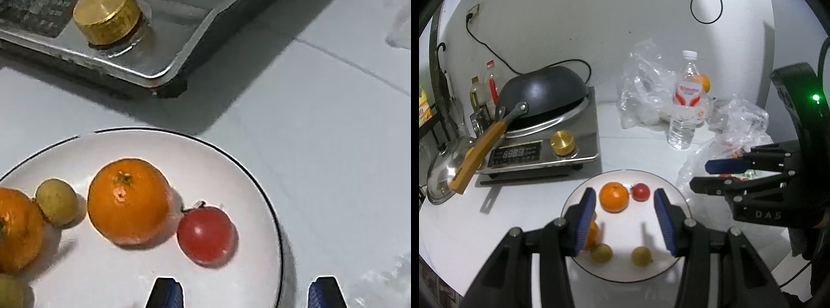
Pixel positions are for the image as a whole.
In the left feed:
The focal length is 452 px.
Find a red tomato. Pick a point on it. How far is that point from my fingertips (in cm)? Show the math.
Where the fingertips would meet: pixel (248, 294), depth ~ 12.9 cm
Red tomato: pixel (206, 234), depth ~ 21.3 cm
Ahead = object depth - fingertip depth = 21.3 - 12.9 = 8.4 cm
Right of the fingertips ~ -1.9 cm
Down from the fingertips ~ -0.6 cm
Distance = sqrt(ahead**2 + right**2 + down**2) = sqrt(8.4**2 + (-1.9)**2 + (-0.6)**2) = 8.6 cm
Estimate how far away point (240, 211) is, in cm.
22.6
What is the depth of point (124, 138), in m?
0.258
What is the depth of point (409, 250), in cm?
23.2
